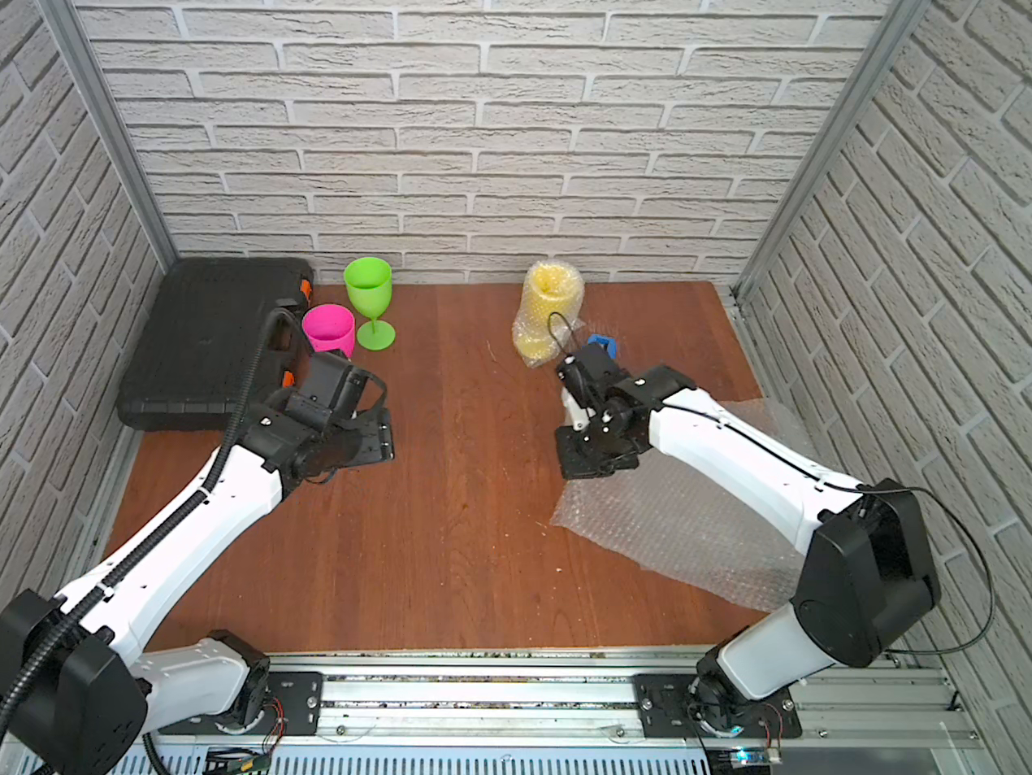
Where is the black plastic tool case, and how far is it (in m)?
(218, 345), 1.039 m
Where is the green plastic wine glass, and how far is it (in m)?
(370, 280), 1.043 m
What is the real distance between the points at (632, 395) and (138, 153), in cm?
91.5
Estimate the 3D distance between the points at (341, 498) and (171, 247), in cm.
61.8
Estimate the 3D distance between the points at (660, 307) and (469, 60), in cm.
63.1
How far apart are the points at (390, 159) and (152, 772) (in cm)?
94.4
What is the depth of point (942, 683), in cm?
78.9
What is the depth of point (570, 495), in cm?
82.6
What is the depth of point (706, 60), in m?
0.903
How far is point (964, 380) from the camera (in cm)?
74.4
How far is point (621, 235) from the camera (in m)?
1.178
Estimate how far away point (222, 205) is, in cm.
111.8
